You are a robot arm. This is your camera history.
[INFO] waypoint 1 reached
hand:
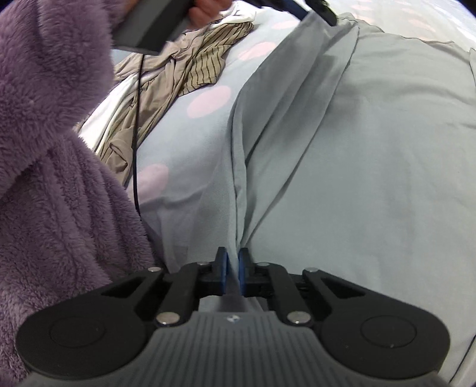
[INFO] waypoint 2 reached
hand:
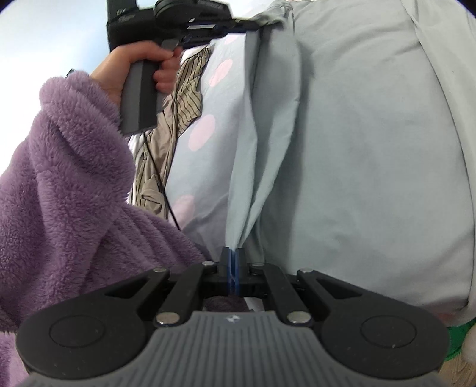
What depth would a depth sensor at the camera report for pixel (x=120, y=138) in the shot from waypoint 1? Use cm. The camera is 31.2cm from pixel (x=120, y=138) in the shot from waypoint 1.
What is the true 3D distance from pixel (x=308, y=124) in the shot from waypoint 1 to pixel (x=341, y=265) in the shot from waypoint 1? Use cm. I'd say 13.7cm.
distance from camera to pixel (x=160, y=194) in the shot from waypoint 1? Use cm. The depth is 24.4cm.
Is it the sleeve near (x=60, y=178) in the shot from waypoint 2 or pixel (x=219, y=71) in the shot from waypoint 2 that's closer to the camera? It's the sleeve near (x=60, y=178) in the shot from waypoint 2.
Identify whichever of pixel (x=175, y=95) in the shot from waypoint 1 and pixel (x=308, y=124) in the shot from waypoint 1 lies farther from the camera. Pixel (x=175, y=95) in the shot from waypoint 1 lies farther out.
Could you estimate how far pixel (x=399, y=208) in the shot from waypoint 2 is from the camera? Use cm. Looks like 13.1cm.
